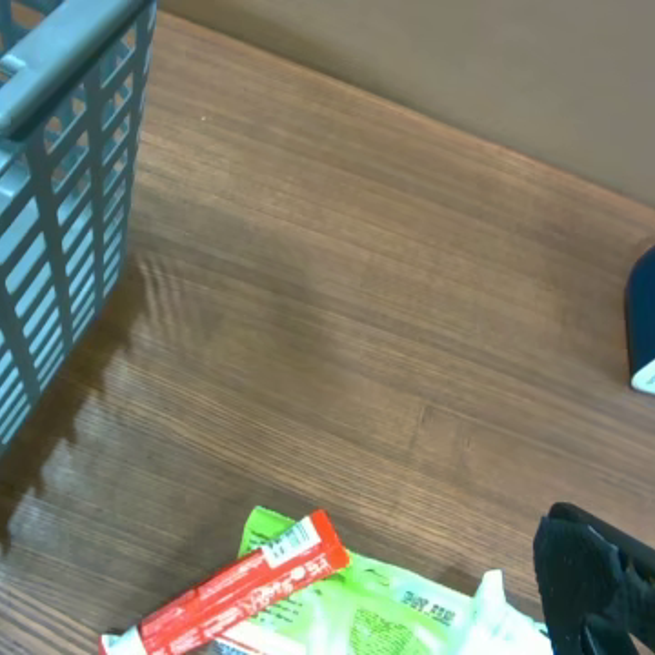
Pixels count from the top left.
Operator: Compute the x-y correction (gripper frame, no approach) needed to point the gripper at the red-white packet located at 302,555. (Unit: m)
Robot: 0.033 metres right, then 0.193 metres down
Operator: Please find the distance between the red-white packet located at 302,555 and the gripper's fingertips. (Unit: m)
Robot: 0.263 metres
